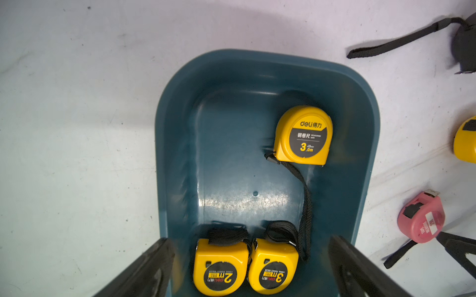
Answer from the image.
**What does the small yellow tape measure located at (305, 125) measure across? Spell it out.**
two inches

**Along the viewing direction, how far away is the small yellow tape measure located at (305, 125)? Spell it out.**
six inches

